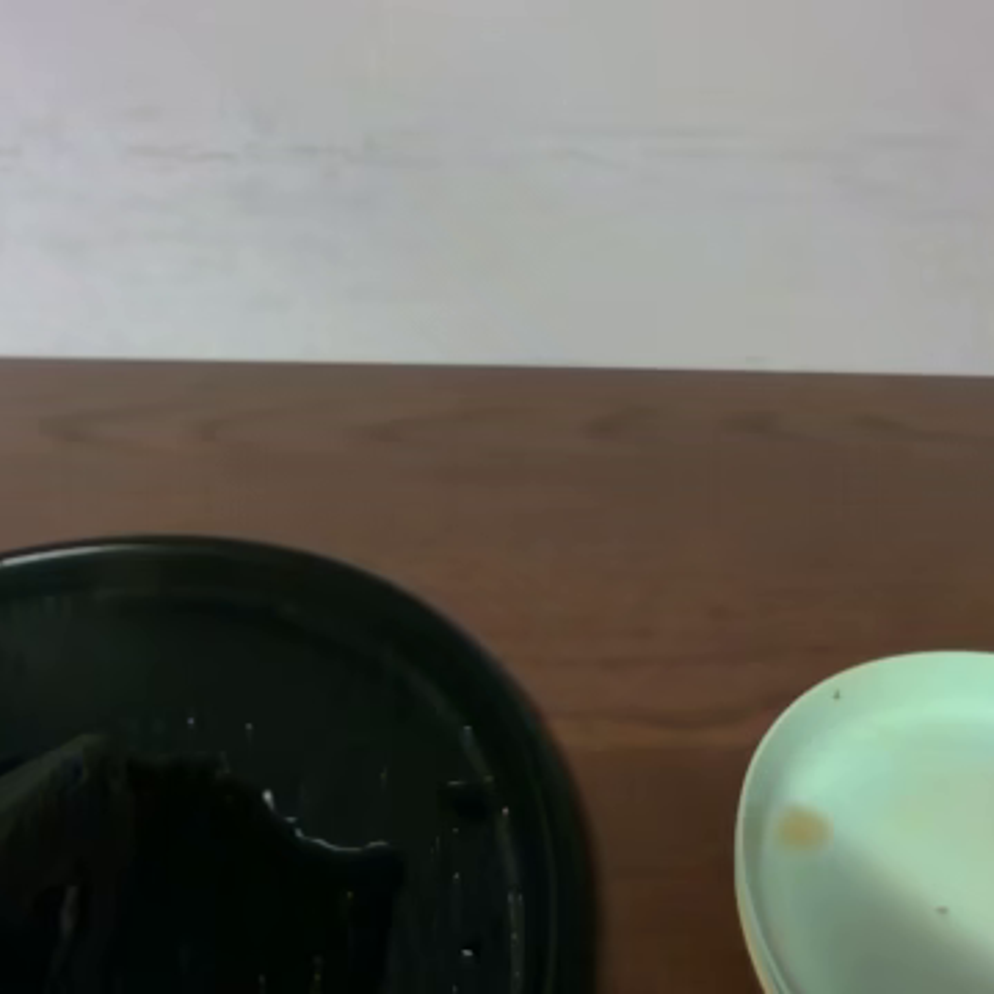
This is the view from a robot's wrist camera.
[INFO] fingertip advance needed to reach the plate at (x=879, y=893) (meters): 0.117
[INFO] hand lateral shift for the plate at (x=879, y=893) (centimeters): right by 9.2
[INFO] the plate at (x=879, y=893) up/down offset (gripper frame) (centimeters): down by 14.3
